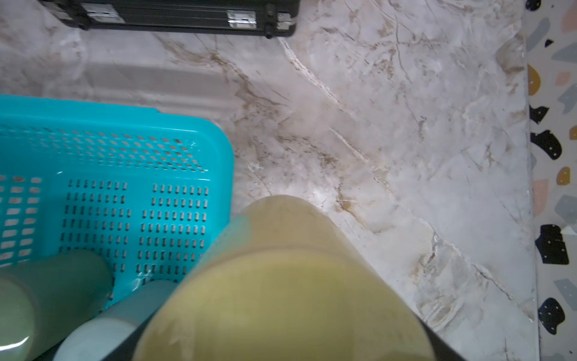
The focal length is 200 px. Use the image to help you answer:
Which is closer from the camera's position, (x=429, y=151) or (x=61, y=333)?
(x=61, y=333)

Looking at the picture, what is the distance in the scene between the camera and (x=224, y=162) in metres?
0.16

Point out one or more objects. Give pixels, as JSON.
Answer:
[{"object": "yellow-green tea canister", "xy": [281, 281]}]

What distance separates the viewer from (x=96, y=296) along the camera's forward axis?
0.714ft

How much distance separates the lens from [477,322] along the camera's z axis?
27.1cm

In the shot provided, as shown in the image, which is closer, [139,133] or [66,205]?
[139,133]

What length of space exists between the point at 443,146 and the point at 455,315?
215 millimetres

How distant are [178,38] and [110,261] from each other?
0.916 feet

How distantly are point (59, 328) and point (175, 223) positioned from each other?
121mm

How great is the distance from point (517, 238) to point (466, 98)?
197 millimetres

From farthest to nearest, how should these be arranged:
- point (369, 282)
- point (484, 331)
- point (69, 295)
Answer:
point (484, 331) → point (69, 295) → point (369, 282)

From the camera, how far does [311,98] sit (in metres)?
0.28

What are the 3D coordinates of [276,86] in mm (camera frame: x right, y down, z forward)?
(-11, -118, 277)

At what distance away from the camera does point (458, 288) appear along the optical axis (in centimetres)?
27.3

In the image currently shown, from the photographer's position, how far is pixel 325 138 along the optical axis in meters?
0.28

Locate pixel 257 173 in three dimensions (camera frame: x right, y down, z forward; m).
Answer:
(-0.035, -0.007, 0.266)

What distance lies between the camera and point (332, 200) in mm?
270

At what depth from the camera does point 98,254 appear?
9.45 inches
